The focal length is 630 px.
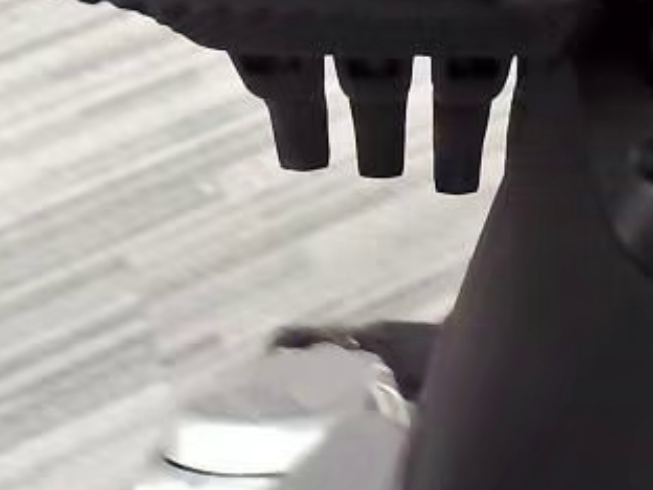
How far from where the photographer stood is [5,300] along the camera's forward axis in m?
0.74

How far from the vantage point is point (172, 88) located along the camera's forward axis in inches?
29.76

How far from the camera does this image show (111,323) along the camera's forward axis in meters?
0.72

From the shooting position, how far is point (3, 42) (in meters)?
0.80

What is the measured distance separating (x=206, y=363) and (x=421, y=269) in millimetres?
241

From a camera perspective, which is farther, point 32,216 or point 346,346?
point 32,216

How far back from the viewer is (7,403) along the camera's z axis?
721mm

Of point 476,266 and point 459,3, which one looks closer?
point 459,3

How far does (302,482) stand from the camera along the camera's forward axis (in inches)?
7.63

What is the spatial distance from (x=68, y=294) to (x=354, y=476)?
0.60 meters

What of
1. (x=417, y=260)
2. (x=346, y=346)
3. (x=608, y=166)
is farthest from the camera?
(x=417, y=260)

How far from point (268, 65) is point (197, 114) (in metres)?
0.66

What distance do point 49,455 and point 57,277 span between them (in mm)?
176

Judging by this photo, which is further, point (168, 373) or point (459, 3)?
point (168, 373)

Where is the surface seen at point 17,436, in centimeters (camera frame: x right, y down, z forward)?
(-29.7, 18.7, 71.3)

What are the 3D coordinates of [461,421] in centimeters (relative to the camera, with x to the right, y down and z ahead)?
(1.7, 2.3, 8.1)

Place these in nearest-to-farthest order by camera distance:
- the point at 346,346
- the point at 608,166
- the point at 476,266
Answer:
the point at 608,166 < the point at 476,266 < the point at 346,346

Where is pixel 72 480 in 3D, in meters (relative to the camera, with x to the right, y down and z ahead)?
(-0.240, 0.228, 0.697)

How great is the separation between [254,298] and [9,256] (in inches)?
10.37

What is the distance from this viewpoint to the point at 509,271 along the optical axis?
0.07 meters

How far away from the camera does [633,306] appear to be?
0.06 m

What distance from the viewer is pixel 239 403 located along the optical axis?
303 mm

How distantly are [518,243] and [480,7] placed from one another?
0.03m
